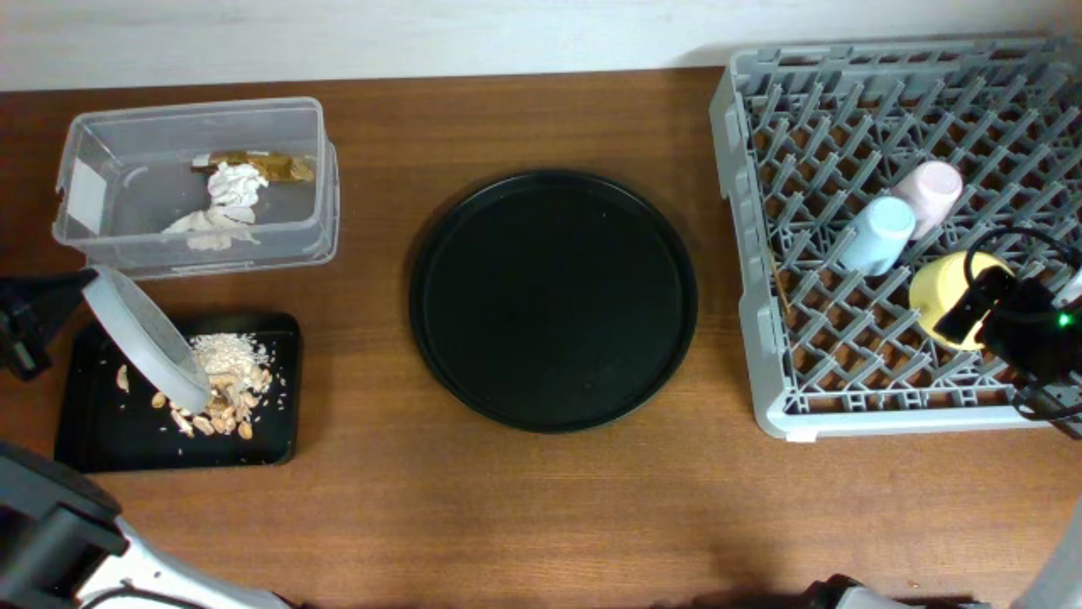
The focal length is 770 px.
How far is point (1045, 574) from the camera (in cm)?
42.0
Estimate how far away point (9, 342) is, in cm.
65.7
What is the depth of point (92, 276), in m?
0.72
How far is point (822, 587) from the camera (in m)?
0.71
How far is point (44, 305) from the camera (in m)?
0.67
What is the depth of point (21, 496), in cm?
48.1
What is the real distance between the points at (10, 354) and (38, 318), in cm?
3.6
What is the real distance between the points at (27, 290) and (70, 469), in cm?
24.3
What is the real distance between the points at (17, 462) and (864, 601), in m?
0.64
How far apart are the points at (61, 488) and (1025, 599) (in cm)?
57.7
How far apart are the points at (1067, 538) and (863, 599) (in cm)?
25.5
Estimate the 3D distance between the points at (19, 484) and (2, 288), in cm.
27.4
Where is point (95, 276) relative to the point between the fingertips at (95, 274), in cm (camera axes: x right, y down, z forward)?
0.5, 0.2, -0.8
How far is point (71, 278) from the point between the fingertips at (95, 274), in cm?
2.0
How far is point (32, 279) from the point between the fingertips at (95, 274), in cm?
5.0
